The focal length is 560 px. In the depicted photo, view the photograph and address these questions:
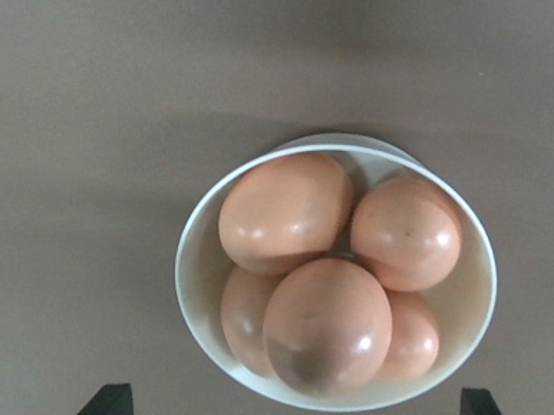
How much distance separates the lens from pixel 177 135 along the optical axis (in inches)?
9.33

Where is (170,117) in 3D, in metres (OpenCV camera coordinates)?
(-0.043, -0.037, 0.234)

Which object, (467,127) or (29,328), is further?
(29,328)

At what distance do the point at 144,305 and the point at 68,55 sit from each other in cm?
12.1

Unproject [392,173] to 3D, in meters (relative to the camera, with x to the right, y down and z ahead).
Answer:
(0.044, -0.013, 0.209)

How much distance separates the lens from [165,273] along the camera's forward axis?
0.887ft

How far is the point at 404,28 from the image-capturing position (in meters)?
0.20

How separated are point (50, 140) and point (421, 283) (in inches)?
6.52

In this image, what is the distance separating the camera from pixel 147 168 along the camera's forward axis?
9.69 inches

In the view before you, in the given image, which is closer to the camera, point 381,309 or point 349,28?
point 381,309

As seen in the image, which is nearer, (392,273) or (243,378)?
(392,273)

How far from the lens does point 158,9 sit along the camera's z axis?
215 mm

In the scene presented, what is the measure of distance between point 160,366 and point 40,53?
163 millimetres

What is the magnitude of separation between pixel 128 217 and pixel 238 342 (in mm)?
79

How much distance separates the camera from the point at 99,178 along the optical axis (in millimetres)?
252

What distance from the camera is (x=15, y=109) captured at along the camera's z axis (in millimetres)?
243

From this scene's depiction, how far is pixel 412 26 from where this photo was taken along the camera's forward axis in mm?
203

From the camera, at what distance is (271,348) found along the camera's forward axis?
0.19m

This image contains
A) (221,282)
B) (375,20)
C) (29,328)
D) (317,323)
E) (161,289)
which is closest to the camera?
(317,323)

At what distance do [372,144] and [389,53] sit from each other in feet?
0.12

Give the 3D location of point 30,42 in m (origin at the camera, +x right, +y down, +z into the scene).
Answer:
(-0.096, -0.065, 0.229)

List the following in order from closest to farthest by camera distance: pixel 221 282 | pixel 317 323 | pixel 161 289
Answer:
pixel 317 323 < pixel 221 282 < pixel 161 289

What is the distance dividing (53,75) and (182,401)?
0.586 feet
